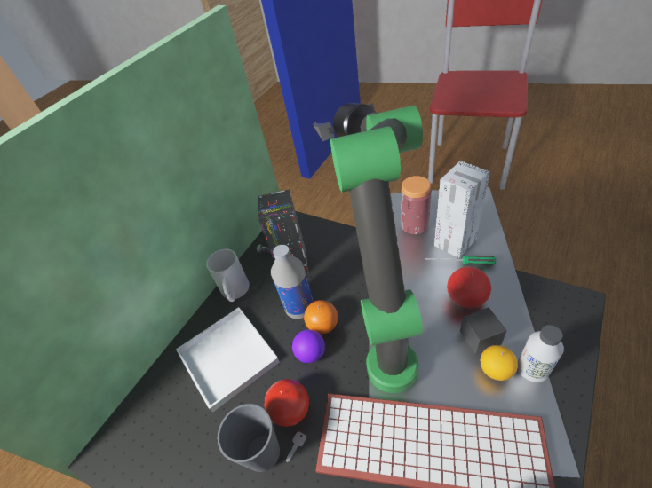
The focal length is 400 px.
Farther one, the mug at column 229, row 276 or the ball at column 308, row 346? Answer in a sentence.
Ranking the mug at column 229, row 276 and the ball at column 308, row 346 by depth, the farther comes out as the mug.
Compute the depth of the key at column 297, row 444 in camera coordinates. (Unit: centimetres) Answer in a sentence.
From where the picture was taken, the key at column 297, row 444 is about 68.5 centimetres away.
How far does the camera sit from the keyboard at column 437, row 448? (Unit: centimetres) Answer in a sentence.
The keyboard at column 437, row 448 has a depth from the camera of 63.8 centimetres.
how far away is the spot at column 499, row 188 from the keyboard at column 437, row 448
(Unit: centimetres) Answer in a sentence.
distance from the keyboard at column 437, row 448 to the spot at column 499, row 188 is roughly 184.8 centimetres
I'm trying to tell which is farther from the camera, the spot at column 119, row 336 or the spot at column 499, row 188. Answer in a sentence.
Of the spot at column 119, row 336 and the spot at column 499, row 188, the one farther from the camera is the spot at column 499, row 188.
the spot at column 645, row 277 or the spot at column 416, row 480 nearer to camera
Answer in a sentence.
Of the spot at column 645, row 277 and the spot at column 416, row 480, the camera is closer to the spot at column 416, row 480.
Under 60 centimetres from the camera, the spot at column 164, row 331?
No.
What's the range from the camera to the spot at column 527, row 421? (Unit: centimetres) Answer in a sentence.
From the lens, the spot at column 527, row 421 is about 64.7 centimetres away.
